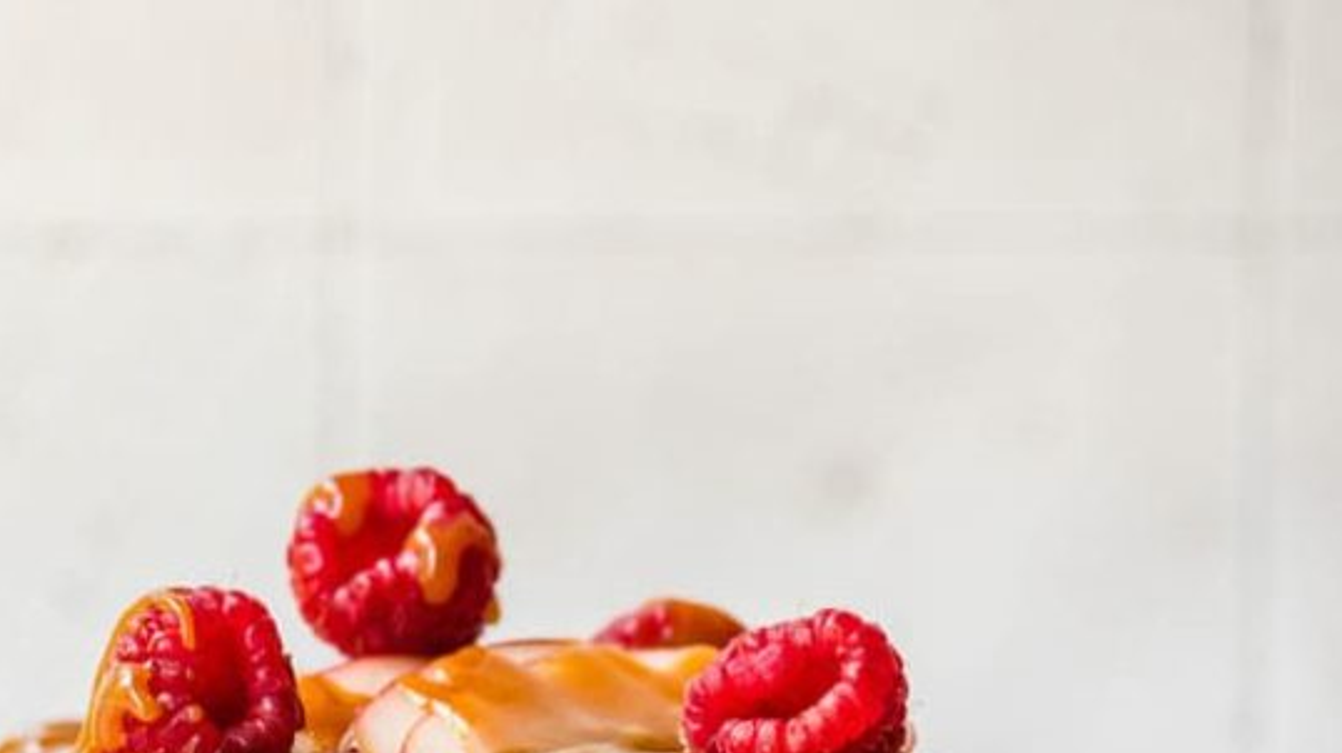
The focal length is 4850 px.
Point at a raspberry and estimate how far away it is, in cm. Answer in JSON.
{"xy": [195, 686], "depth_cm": 54.3}
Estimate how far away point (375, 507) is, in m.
0.591
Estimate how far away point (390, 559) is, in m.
0.589
